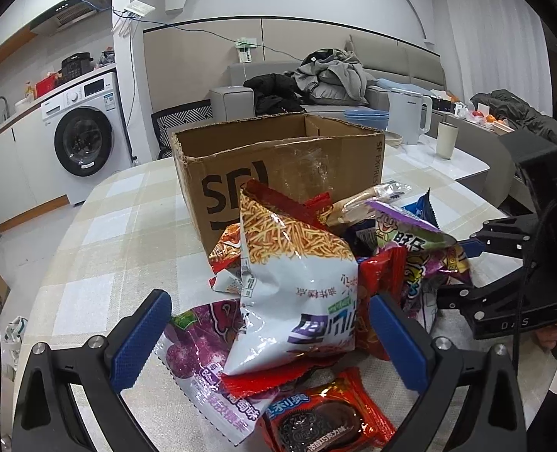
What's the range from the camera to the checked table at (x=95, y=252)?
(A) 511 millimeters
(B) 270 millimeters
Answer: B
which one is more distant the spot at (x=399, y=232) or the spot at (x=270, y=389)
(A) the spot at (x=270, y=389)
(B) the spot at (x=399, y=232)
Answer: B
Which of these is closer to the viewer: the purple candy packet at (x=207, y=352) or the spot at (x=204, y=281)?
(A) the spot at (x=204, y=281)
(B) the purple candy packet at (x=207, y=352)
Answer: B
